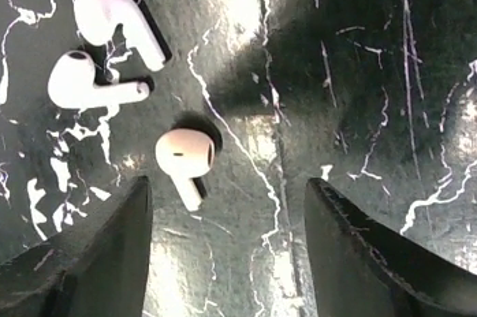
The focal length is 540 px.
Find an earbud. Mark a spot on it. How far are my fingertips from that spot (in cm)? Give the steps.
Where the fingertips would meet: at (224, 191), depth ≈ 14.9 cm
Earbud: at (103, 7), depth ≈ 15.4 cm
Ahead = object depth − fingertip depth = 15.4 − 14.9 = 0.5 cm
Right of the fingertips ≈ -3.5 cm
Down from the fingertips ≈ -5.2 cm
Distance = √(ahead² + right² + down²) = √(0.5² + (-3.5)² + (-5.2)²) = 6.3 cm
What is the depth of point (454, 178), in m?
0.154
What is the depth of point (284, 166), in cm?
17.0
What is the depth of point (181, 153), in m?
0.167
